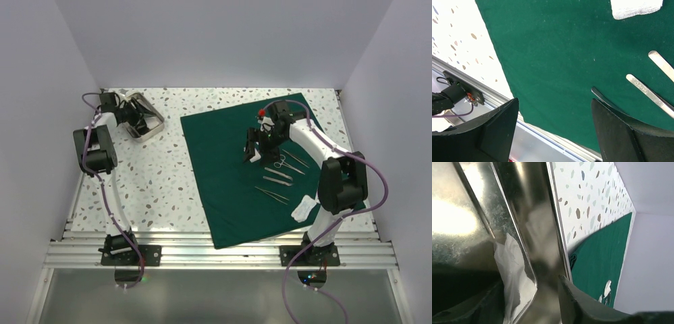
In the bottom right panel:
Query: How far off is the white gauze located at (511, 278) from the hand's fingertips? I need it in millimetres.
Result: 24
